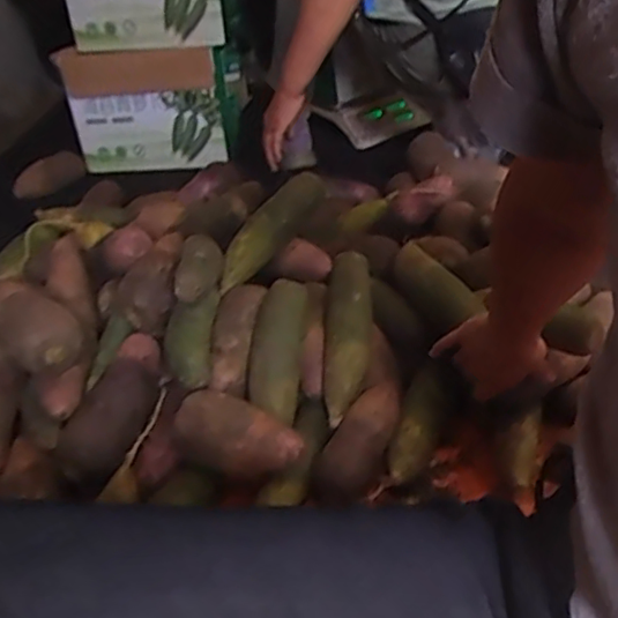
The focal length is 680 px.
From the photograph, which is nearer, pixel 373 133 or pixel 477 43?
pixel 477 43

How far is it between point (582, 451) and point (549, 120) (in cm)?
14.2

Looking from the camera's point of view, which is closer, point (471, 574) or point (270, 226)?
point (471, 574)

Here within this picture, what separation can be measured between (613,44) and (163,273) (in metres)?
0.742

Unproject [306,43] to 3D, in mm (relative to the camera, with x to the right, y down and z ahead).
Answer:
(-4, -435, 1100)

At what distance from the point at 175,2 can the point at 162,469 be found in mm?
1171

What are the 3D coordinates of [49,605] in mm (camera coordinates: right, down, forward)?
(-86, 99, 228)

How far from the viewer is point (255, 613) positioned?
24.6 cm

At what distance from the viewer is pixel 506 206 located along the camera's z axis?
1.505ft

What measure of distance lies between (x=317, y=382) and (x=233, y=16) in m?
1.109

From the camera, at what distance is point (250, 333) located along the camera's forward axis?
847 millimetres

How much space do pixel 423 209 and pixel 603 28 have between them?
36.45 inches

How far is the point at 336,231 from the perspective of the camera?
1188mm

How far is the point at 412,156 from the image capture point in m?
1.265

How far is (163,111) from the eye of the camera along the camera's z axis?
1711 mm

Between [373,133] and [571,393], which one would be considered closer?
[571,393]

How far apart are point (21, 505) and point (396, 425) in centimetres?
54.1

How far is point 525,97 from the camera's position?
290 mm

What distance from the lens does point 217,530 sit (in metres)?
0.280

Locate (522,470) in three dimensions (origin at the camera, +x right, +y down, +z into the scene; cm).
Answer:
(23.1, 17.5, 72.8)

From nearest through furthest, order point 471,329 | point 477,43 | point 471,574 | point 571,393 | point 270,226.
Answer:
point 471,574 → point 471,329 → point 571,393 → point 270,226 → point 477,43

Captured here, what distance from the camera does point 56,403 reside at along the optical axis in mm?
774

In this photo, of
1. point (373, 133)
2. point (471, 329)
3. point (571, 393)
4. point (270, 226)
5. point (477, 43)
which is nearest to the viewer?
point (471, 329)
